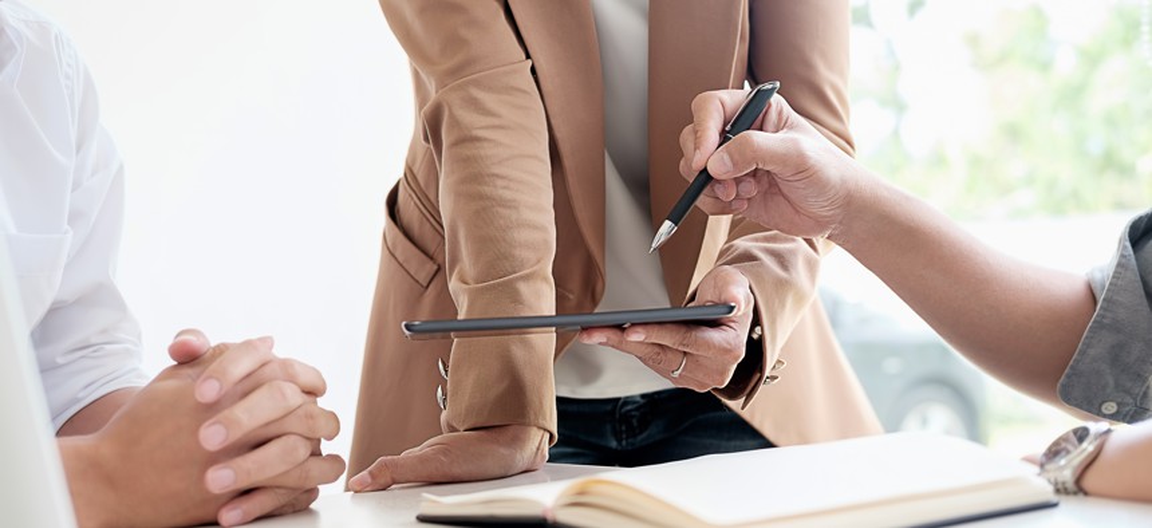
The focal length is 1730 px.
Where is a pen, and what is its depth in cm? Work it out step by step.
Position in the image: (703, 176)
Edges: (650, 252), (770, 81)
Apparent size = √((770 - 650)² + (252 - 81)²) = 209 px
Actual size ≈ 15.6 cm
Depth = focal length · actual size / apparent size = 1730 · 15.6 / 209 = 129.1 cm
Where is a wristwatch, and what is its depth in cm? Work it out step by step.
Position in the image: (1072, 456)
Edges: (1050, 481), (1101, 422)
Apparent size = √((1101 - 1050)² + (481 - 422)²) = 78 px
Actual size ≈ 4.6 cm
Depth = focal length · actual size / apparent size = 1730 · 4.6 / 78 = 102.0 cm
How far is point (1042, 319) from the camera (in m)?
1.26
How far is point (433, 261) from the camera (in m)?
1.45
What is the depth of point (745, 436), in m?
1.46
